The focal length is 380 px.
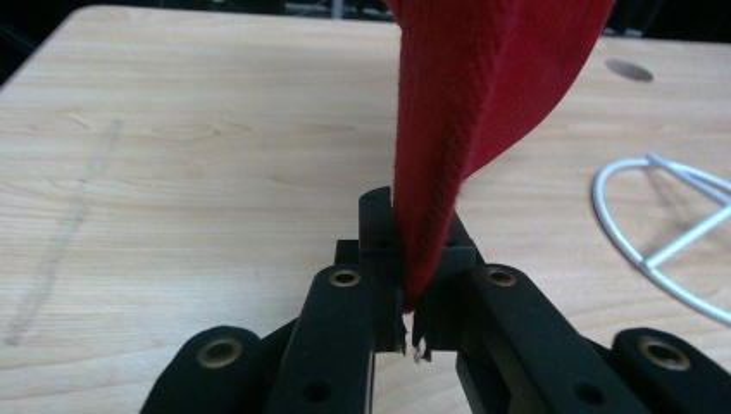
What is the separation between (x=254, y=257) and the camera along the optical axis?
18.3 cm

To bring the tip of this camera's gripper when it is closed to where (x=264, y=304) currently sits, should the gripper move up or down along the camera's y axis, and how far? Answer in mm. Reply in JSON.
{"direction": "down", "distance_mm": 36}

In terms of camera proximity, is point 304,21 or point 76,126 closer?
point 76,126

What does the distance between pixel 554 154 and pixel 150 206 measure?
0.27m

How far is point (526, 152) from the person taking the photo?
27.2 centimetres

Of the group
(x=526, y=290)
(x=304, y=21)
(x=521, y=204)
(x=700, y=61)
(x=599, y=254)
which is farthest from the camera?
(x=700, y=61)

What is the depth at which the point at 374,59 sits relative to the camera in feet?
1.12

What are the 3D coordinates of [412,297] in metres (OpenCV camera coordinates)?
(0.011, 0.020, 0.084)

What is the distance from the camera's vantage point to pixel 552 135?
0.29 metres

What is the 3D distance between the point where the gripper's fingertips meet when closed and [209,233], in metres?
0.12

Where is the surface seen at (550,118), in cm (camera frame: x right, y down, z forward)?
(15.5, -7.5, 31.2)

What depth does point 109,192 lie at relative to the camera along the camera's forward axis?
0.20 meters

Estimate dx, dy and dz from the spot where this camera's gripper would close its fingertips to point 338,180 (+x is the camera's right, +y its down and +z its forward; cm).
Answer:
(-2.6, -2.4, 11.4)

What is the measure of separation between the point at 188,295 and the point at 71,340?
44 millimetres

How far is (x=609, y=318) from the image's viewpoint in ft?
0.60

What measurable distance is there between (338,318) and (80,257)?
0.17 meters

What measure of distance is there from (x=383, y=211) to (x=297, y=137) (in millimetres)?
168

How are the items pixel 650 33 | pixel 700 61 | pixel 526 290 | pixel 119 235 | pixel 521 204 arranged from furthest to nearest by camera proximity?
pixel 650 33 → pixel 700 61 → pixel 521 204 → pixel 119 235 → pixel 526 290

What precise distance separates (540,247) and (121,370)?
208 millimetres

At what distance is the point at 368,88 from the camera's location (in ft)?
1.00

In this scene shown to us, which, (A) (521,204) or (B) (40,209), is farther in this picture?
(A) (521,204)

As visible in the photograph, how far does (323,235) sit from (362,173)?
2.19 inches

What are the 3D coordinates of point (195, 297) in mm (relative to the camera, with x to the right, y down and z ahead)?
(-75, 40, 165)

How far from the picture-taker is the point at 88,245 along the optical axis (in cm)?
17.6

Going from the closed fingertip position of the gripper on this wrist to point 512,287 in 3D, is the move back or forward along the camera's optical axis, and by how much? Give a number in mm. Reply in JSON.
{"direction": "back", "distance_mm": 43}

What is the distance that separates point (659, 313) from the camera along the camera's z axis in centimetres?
19.0

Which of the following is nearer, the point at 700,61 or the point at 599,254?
the point at 599,254
